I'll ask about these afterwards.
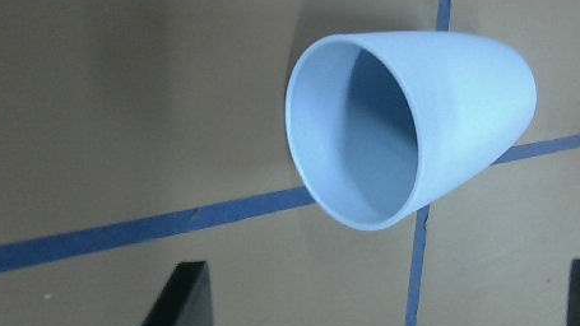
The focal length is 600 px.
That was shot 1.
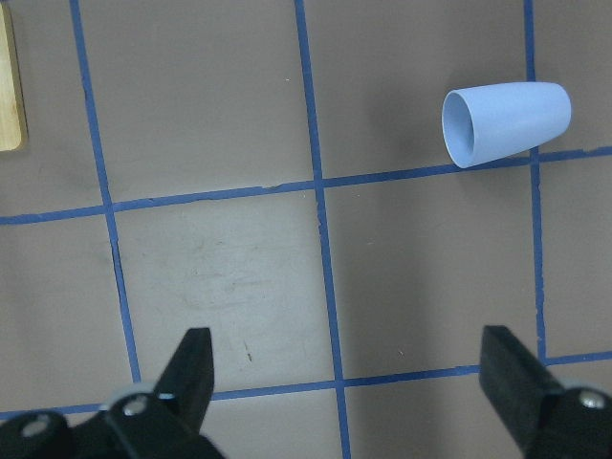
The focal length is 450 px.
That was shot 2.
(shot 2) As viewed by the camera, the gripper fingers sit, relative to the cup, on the left.
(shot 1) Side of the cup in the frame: right.
